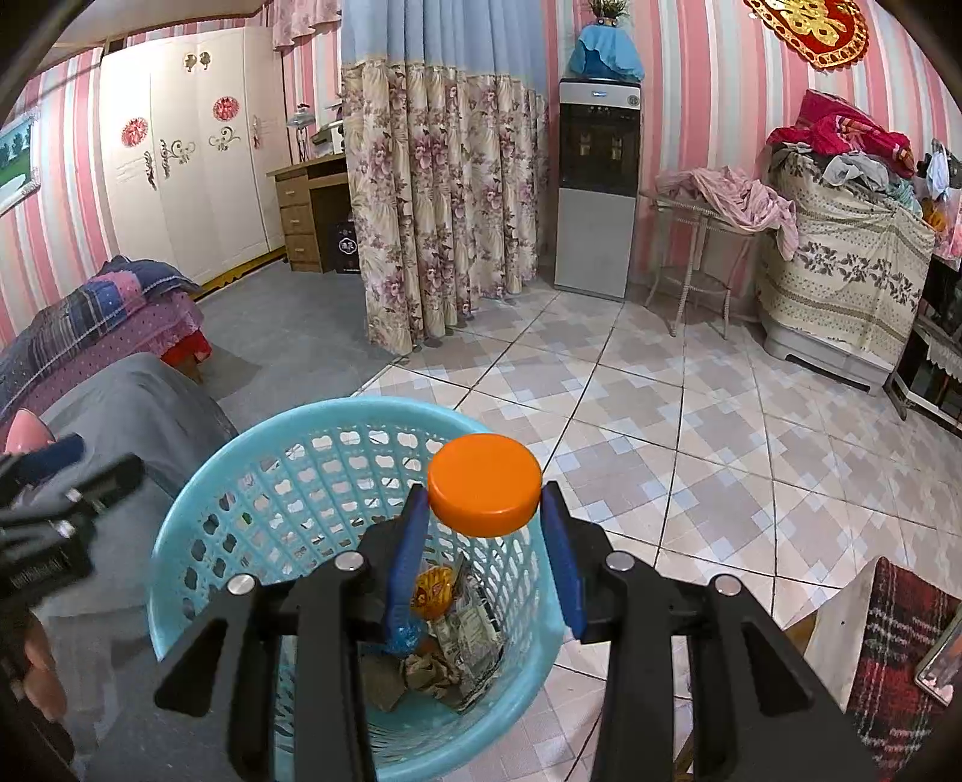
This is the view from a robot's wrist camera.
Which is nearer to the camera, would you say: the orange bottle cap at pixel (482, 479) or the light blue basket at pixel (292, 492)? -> orange bottle cap
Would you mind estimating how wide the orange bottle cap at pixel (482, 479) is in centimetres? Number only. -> 3.7
